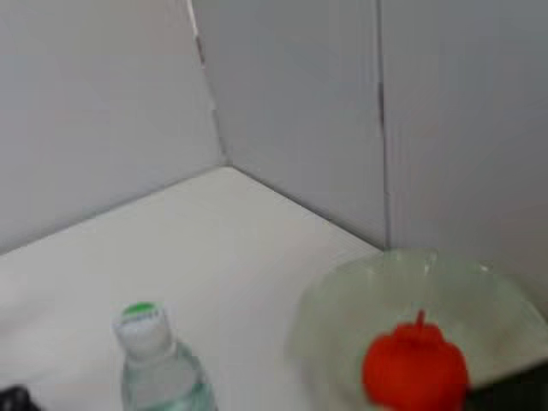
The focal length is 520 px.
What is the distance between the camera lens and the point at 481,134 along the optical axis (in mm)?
464

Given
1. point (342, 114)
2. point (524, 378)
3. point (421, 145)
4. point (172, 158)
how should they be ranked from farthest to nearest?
point (172, 158)
point (342, 114)
point (421, 145)
point (524, 378)

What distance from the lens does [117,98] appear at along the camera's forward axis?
2.605 feet

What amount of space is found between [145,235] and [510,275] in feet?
1.619

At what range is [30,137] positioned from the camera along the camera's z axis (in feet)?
2.447

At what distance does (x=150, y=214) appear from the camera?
32.12 inches

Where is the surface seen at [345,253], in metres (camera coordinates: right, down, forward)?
(0.083, 0.060, 0.652)

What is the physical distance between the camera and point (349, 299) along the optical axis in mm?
524

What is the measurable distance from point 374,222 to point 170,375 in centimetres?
37.6

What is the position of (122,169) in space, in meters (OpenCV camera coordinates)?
(-0.253, -0.059, 0.840)

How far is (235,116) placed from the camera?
836mm

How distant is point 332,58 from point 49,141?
438mm

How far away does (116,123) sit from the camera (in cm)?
80.8

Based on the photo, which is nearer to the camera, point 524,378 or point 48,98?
point 524,378

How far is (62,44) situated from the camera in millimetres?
723

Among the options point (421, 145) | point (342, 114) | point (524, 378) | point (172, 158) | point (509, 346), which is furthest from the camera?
point (172, 158)

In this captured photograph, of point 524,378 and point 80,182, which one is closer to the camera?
point 524,378

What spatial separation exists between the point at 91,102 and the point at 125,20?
5.10 inches

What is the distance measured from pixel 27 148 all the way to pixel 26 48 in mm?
139

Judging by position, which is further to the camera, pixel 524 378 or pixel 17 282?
pixel 17 282

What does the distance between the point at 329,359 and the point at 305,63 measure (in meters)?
0.351

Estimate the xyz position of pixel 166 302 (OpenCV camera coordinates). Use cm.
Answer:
(-13.5, 11.4, 61.9)

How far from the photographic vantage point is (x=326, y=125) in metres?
0.647
